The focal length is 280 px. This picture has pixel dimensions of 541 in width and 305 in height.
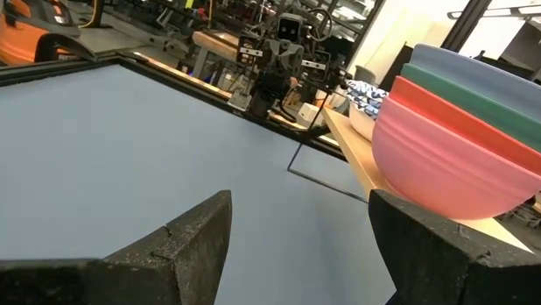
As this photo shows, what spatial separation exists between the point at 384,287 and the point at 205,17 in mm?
4314

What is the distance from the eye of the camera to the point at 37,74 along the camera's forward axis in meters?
0.489

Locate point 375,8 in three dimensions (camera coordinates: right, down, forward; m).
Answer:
(1.300, -1.776, 3.455)

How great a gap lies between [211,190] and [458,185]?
319 mm

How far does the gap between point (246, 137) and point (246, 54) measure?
0.194 m

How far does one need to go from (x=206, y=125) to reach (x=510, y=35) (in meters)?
4.577

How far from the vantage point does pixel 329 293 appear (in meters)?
0.352

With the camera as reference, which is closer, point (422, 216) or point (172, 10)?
point (422, 216)

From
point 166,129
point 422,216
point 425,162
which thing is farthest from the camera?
point 166,129

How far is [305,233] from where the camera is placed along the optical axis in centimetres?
43.9

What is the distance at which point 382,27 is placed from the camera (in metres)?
3.504

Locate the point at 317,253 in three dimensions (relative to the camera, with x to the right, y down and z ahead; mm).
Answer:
(68, 147, 409)

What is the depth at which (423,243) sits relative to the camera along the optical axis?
7.3 centimetres

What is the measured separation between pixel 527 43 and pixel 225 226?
4.907 metres

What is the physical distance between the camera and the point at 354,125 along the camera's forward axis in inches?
17.29

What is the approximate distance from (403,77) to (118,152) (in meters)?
0.383

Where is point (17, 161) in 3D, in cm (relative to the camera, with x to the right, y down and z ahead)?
(-28.2, 1.0, 31.8)

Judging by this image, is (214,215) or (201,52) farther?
(201,52)

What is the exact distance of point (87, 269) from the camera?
0.036m

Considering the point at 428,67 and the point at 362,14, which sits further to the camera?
the point at 362,14

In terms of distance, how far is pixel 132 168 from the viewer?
39.6 centimetres

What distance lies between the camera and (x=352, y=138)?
0.411 metres

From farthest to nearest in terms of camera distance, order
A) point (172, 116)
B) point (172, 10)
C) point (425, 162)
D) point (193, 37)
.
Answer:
point (172, 10) > point (193, 37) > point (172, 116) > point (425, 162)
